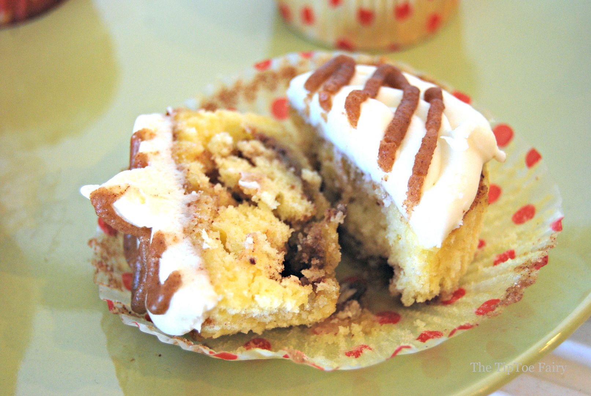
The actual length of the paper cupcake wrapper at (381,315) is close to 122 millimeters.
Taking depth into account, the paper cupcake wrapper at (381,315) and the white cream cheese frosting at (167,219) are 63 millimeters apart.
